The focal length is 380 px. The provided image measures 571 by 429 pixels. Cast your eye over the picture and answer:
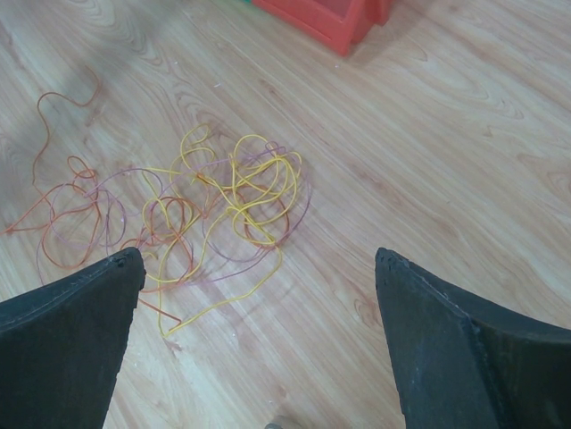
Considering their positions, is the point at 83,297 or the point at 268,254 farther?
the point at 268,254

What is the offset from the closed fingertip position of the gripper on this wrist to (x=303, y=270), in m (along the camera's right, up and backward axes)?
(0.028, -0.032, -0.190)

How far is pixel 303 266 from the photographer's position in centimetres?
34.0

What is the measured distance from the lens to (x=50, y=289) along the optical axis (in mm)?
98

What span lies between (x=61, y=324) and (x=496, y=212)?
1.019ft

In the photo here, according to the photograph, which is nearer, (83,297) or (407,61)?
(83,297)

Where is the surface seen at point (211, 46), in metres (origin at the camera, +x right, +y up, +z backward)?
(-0.082, 0.185, -0.416)

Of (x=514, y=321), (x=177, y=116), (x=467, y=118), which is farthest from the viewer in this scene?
(x=177, y=116)

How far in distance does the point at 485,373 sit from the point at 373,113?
30.7 centimetres

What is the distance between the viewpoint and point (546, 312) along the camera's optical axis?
28.5cm

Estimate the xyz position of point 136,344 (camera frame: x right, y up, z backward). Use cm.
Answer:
(-14.7, -12.7, -36.8)

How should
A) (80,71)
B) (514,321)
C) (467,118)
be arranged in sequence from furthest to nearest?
(80,71), (467,118), (514,321)

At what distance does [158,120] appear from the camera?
41.5cm

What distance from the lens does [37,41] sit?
1.631 feet

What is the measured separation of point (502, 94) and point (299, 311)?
0.25 m

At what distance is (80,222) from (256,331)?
0.777 feet

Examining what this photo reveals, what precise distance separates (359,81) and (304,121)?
0.06 metres

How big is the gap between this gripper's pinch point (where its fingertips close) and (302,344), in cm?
20.2

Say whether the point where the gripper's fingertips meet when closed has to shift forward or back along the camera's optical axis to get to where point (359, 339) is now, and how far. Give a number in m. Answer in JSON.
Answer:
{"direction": "forward", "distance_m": 0.166}

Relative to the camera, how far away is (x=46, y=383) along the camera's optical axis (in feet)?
0.28

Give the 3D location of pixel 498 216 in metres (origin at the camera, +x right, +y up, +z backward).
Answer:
(0.167, -0.002, -0.306)

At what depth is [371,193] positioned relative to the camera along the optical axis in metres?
0.34

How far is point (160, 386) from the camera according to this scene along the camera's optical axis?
353 millimetres

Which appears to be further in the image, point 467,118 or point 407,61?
point 407,61

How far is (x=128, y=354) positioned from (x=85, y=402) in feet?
0.98

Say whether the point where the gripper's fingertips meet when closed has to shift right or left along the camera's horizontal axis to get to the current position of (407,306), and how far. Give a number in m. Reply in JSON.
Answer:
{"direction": "right", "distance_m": 0.047}

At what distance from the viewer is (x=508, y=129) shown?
1.039 feet
